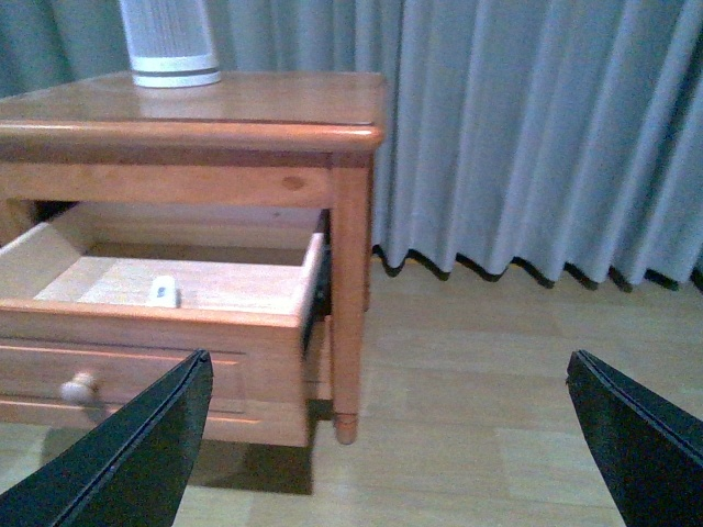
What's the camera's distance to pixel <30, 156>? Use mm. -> Estimated at 462 millimetres.
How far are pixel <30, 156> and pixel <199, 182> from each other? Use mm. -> About 184 millimetres, straight-line.
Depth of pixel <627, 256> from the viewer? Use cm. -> Around 107.0 centimetres.
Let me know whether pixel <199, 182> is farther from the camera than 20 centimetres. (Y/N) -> Y.
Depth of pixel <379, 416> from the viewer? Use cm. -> About 75.8 centimetres.
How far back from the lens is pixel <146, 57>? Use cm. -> Close to 60.7 centimetres.
